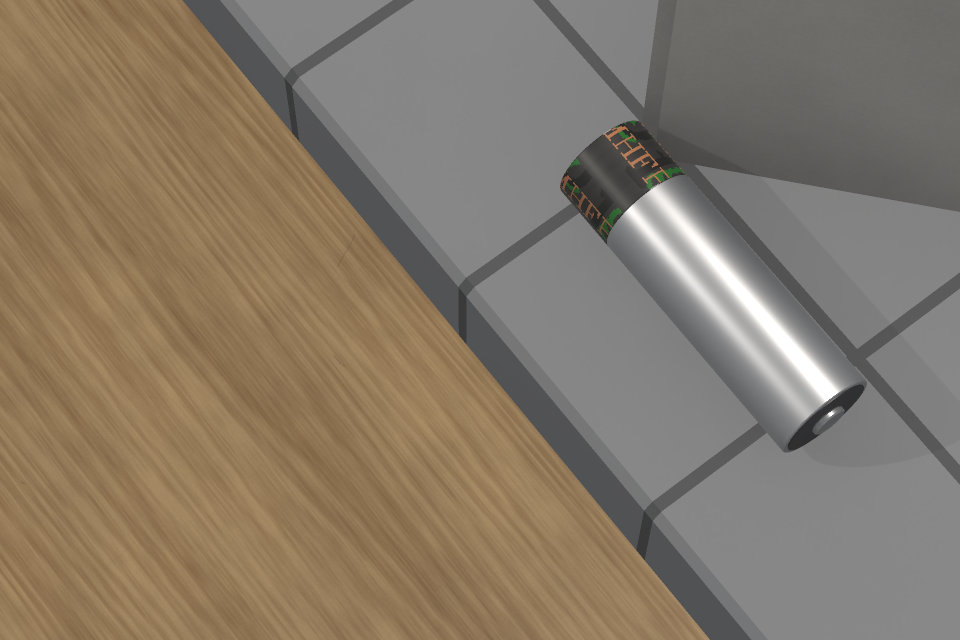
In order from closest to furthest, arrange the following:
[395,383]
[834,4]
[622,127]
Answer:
[834,4], [622,127], [395,383]

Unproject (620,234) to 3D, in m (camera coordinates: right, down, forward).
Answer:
(0.027, -0.017, 0.519)

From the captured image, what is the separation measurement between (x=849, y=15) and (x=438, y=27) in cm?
10.9

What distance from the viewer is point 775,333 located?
1.659 feet

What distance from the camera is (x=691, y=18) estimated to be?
48.7 centimetres

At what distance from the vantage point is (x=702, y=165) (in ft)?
1.78

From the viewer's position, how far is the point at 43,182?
1326 millimetres

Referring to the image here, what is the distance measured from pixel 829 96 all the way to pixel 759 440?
6.9 centimetres

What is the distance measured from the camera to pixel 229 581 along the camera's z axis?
1.25 m

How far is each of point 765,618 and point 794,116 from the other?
0.318ft

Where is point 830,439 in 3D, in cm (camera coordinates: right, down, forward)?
(6.9, 2.3, 52.0)

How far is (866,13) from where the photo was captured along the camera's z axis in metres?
0.47

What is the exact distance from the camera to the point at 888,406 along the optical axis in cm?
52.3

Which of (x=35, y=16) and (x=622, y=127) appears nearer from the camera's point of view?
(x=622, y=127)

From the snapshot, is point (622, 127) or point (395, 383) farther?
point (395, 383)

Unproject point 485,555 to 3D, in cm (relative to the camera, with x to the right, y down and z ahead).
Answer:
(0.3, 11.1, 125.3)

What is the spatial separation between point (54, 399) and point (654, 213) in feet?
2.64

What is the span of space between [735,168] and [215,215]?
0.80m

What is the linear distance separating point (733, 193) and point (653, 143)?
0.082ft

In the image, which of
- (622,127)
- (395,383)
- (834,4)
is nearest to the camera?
(834,4)

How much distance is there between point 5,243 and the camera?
1313 millimetres

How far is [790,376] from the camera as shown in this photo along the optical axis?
0.50m
